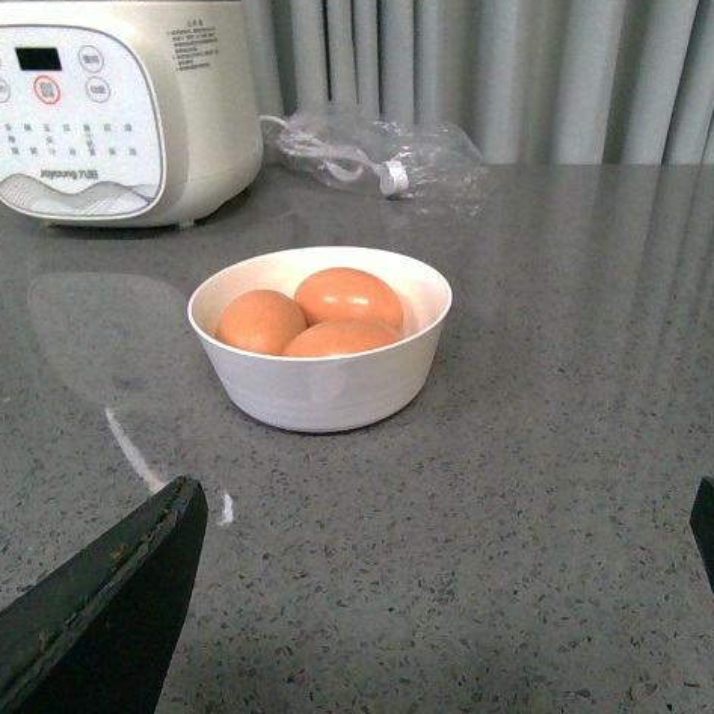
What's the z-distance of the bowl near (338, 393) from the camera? The bowl near (338, 393) sits about 237 mm away.
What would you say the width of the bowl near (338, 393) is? 96 mm wide.
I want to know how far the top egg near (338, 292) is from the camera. It's about 293 mm away.
